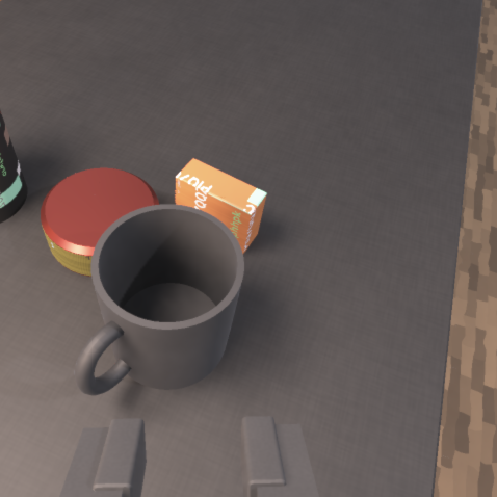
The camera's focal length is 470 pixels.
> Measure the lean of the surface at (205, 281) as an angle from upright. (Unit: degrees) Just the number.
1
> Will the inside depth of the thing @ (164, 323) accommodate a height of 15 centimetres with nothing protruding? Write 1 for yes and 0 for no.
0
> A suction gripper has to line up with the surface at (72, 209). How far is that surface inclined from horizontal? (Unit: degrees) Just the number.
0
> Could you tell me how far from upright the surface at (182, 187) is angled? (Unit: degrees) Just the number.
0
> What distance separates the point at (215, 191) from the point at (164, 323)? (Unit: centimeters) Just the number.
14
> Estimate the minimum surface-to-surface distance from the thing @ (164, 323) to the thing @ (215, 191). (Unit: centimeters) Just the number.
5
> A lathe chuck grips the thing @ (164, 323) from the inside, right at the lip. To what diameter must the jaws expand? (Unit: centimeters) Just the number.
7
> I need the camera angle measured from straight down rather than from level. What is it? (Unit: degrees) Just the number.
37
